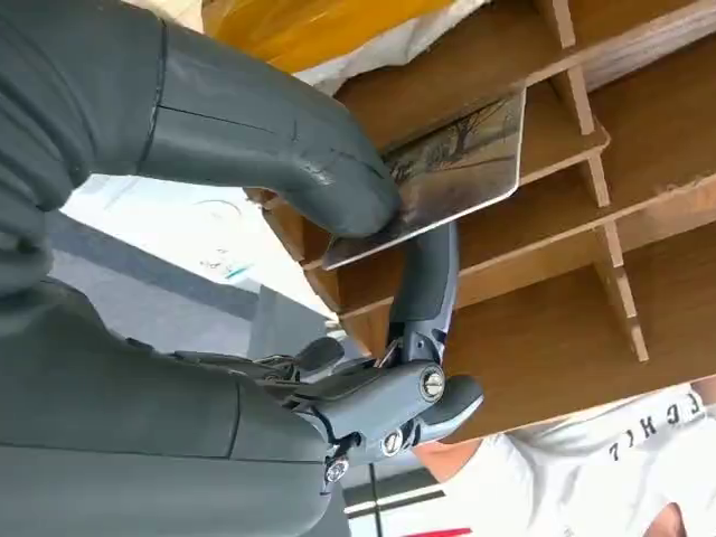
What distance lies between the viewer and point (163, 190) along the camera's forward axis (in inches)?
8.72

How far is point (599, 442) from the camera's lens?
716mm

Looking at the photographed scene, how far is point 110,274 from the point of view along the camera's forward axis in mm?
1585

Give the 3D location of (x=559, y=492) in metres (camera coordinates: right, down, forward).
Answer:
(0.298, 0.331, 0.694)

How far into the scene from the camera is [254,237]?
0.26 metres

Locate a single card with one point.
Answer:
(443, 178)

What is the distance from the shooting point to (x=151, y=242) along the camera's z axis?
24.7 cm

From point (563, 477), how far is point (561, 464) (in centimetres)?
1.8

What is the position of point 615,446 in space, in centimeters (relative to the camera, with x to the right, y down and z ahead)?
(40.0, 27.7, 72.5)

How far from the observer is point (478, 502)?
0.67 m

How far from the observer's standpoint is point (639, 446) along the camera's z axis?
29.00 inches

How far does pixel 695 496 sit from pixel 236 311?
5.064 feet

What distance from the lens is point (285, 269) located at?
0.33 meters
